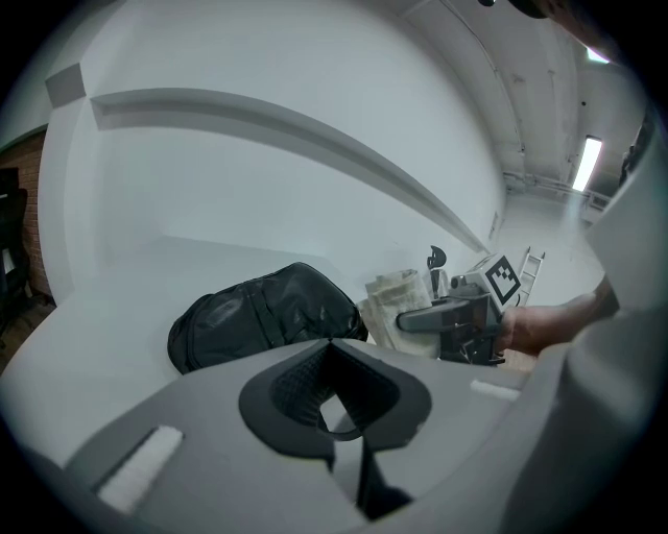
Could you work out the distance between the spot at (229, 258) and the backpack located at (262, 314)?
49.7 centimetres.
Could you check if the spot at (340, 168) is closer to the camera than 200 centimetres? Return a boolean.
True
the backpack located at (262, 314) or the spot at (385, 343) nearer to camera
The spot at (385, 343).
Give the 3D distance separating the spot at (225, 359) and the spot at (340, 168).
105.3 centimetres.
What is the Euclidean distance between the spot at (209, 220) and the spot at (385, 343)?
95.4 centimetres.
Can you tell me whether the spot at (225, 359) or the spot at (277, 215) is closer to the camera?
The spot at (225, 359).
